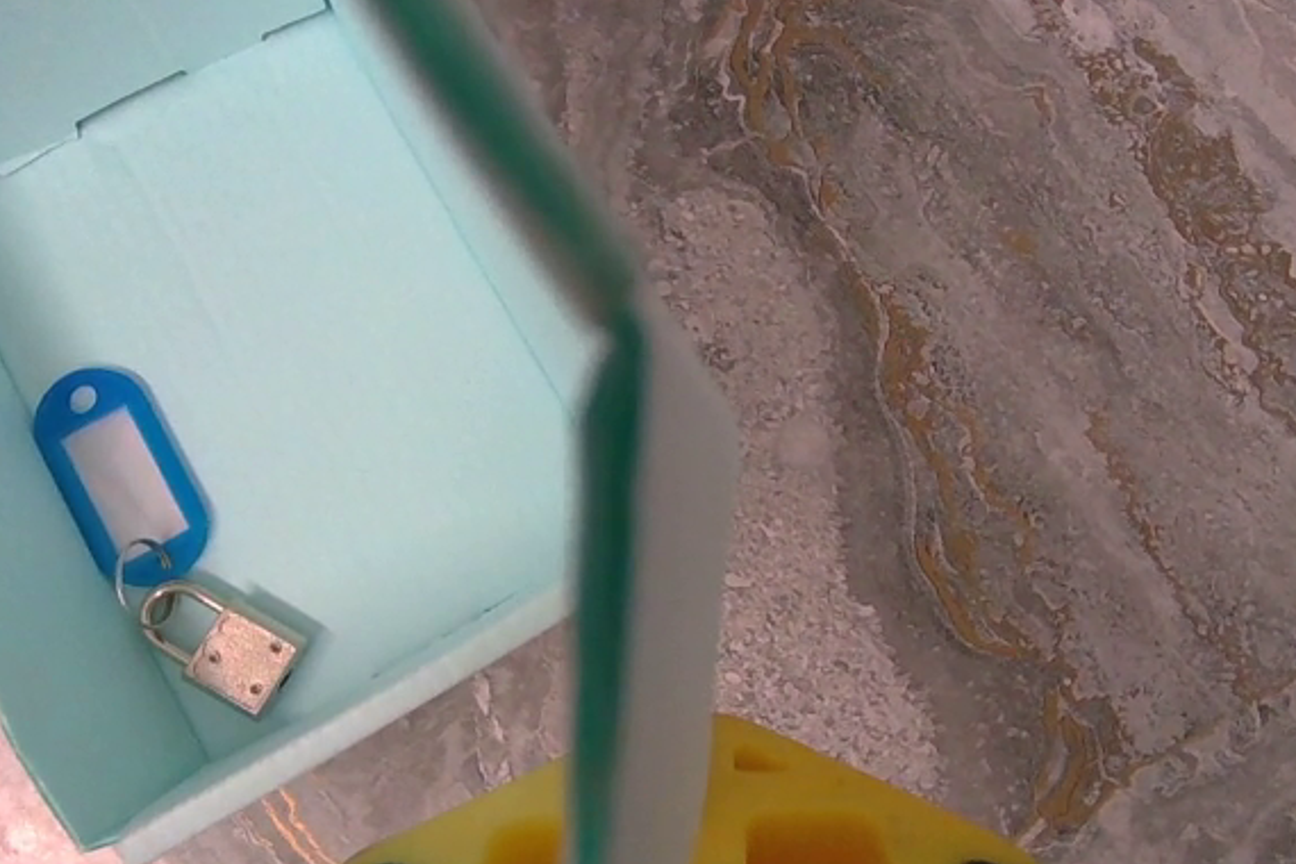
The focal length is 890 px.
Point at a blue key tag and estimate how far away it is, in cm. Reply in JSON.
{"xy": [108, 446], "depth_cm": 18.6}
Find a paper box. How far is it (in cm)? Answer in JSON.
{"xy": [248, 178], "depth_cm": 19.9}
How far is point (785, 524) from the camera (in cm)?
19.9
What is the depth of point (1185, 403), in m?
0.21
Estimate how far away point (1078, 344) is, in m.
0.21
